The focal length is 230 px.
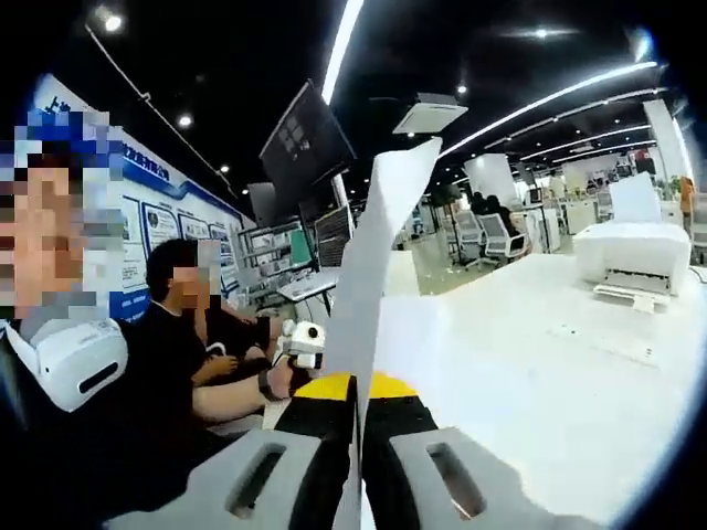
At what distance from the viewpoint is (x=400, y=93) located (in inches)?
97.88

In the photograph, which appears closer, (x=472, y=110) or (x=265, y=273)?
(x=472, y=110)

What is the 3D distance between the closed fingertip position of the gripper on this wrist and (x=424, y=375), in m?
0.307

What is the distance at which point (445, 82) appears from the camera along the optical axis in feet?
7.223

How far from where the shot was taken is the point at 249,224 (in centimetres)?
545.3

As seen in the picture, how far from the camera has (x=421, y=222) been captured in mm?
4998

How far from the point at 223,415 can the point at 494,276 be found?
3.152 ft

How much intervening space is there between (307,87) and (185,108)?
2315 mm

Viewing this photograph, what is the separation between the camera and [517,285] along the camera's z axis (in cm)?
61.9

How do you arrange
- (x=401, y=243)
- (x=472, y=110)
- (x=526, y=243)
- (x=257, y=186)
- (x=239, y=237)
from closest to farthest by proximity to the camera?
(x=257, y=186) → (x=526, y=243) → (x=472, y=110) → (x=239, y=237) → (x=401, y=243)

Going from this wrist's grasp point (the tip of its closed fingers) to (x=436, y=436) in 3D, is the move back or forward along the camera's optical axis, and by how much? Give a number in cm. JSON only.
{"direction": "back", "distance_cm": 7.2}

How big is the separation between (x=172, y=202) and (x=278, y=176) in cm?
202.5

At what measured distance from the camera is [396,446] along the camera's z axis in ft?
0.176

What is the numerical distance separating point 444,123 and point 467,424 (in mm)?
3872

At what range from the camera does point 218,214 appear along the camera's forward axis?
3635mm

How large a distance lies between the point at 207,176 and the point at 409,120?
3.380 meters

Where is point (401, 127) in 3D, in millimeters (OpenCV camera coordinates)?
(710, -2129, 3014)

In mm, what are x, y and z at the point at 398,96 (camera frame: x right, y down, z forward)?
(609, -2397, 2564)

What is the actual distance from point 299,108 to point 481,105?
3747 mm

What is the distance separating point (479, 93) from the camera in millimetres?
2389

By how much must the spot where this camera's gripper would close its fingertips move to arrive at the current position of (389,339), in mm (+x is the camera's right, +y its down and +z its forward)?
(76, 125, 437)

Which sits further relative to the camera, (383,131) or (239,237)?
(239,237)

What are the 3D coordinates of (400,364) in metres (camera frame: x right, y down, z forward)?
(0.093, 0.197, 0.439)

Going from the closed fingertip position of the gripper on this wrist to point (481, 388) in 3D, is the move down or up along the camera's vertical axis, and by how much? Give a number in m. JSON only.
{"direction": "down", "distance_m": 0.133}

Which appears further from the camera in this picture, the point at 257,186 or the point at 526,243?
the point at 526,243

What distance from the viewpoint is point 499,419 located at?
21.4 centimetres

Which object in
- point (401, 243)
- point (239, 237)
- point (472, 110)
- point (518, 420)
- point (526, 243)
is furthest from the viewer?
point (401, 243)
